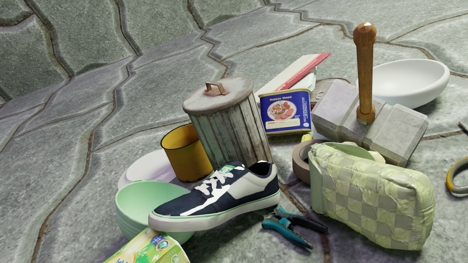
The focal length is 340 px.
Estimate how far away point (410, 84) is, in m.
0.68
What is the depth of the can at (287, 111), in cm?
74.9
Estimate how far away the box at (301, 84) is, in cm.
88.5
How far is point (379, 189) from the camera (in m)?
0.42
